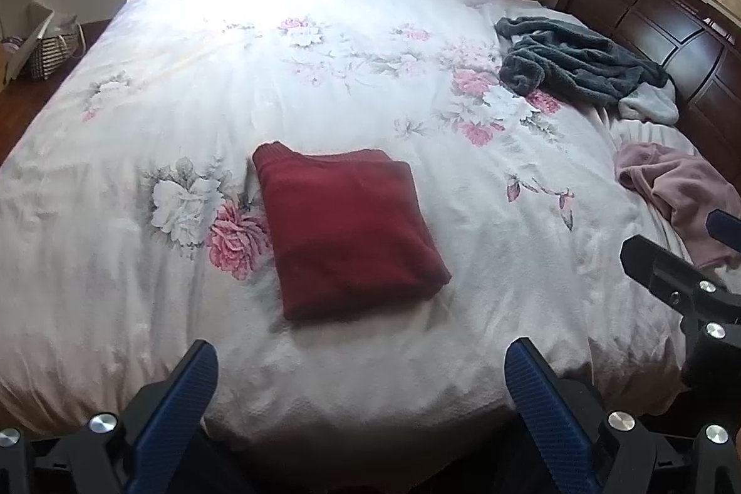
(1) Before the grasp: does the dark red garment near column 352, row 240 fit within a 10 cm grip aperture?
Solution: No.
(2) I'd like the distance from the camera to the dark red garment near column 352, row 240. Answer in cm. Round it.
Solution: 54 cm.
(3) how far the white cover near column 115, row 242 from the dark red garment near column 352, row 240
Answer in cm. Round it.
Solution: 37 cm.
